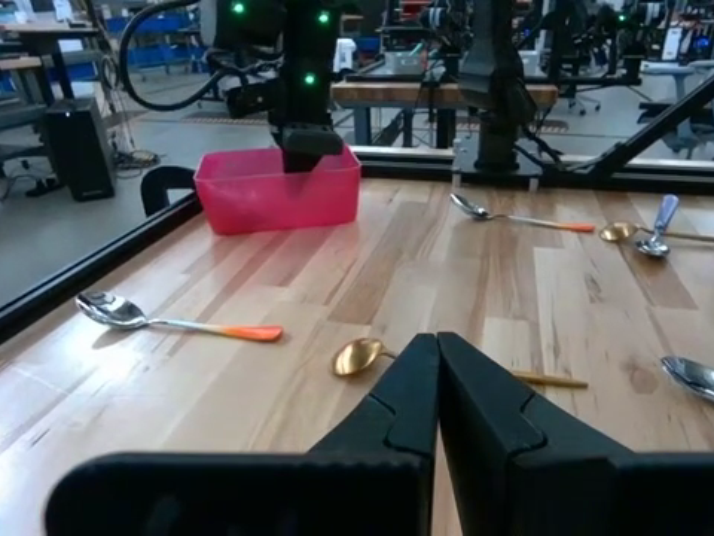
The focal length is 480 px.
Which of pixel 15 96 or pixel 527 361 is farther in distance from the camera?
pixel 15 96

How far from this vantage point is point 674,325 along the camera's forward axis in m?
0.362

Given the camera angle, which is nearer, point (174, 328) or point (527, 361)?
point (527, 361)

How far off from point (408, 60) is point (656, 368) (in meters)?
1.838

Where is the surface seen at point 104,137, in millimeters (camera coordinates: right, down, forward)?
(-1722, -893, 3445)

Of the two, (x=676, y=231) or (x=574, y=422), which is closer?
(x=574, y=422)

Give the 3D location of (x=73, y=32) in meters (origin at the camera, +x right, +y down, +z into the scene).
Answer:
(-2.143, -1.792, 3.830)

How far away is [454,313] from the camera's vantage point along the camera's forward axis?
397 millimetres

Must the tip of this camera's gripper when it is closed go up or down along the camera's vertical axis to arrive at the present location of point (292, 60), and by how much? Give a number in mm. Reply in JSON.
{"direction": "up", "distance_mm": 228}

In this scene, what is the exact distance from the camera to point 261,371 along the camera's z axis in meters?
0.345

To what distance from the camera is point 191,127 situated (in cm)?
502.4

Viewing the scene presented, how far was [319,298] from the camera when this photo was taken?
42.9 centimetres

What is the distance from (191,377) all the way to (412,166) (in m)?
0.484

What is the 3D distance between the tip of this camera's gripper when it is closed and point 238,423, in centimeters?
22.7

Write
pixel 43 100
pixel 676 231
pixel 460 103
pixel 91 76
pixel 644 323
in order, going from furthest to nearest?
1. pixel 91 76
2. pixel 43 100
3. pixel 460 103
4. pixel 676 231
5. pixel 644 323

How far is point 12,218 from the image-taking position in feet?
10.357

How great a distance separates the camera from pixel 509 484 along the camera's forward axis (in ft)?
0.194

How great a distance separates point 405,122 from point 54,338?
2.088 meters

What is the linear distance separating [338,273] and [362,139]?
1491 mm

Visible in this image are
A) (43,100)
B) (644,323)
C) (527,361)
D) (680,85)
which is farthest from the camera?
(43,100)

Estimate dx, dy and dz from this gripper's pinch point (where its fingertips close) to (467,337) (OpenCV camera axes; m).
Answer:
(0.067, 0.033, 0.258)

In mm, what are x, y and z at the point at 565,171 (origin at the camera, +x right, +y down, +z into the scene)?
(291, -134, 650)

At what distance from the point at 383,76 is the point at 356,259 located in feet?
4.998

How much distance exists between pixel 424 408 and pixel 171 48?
699.1 cm

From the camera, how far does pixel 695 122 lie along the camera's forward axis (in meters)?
2.415

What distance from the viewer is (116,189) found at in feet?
11.722

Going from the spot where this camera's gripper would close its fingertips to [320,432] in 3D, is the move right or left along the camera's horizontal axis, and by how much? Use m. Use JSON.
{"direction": "left", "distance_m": 0.040}
